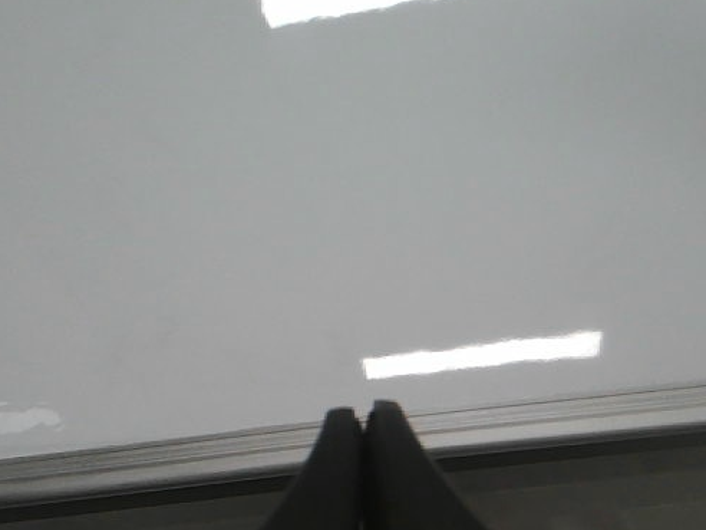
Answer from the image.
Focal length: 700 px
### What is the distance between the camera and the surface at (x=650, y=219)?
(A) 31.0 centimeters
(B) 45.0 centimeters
A

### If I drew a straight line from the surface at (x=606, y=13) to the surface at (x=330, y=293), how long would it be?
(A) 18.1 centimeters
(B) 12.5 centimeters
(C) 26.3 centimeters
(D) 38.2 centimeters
A

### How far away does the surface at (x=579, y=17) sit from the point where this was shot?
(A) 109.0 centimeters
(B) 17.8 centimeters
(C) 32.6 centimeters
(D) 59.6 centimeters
C

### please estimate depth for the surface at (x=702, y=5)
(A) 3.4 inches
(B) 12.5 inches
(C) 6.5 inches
B

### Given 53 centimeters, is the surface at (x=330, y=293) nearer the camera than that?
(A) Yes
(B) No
A

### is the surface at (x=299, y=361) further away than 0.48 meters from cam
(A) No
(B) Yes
A

